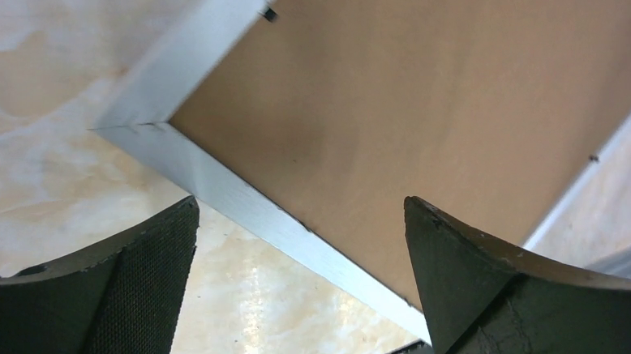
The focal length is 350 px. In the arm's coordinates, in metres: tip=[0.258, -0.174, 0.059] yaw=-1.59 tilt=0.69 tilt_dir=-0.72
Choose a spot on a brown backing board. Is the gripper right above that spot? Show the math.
Brown backing board: pixel (435, 83)
Where the gripper would land: (268, 176)
Error right in the picture ~ 0.104 m
Error up in the picture ~ 0.042 m
Picture right, in the arm's axes = (cos(yaw), sin(yaw)) = (cos(-1.59), sin(-1.59)) = (-0.019, -1.000)
Picture up, in the arm's axes = (-sin(yaw), cos(yaw)) = (1.000, -0.019)
Move = error right * picture right + error up * picture up = 0.104 * (-0.019, -1.000) + 0.042 * (1.000, -0.019) = (0.040, -0.105) m
New position = tip + move = (0.258, -0.174) + (0.040, -0.105) = (0.298, -0.279) m
Distance to move = sqrt(0.040**2 + (-0.105)**2) = 0.112 m
Lined up (within 0.02 m)? 0.112 >= 0.02, so no
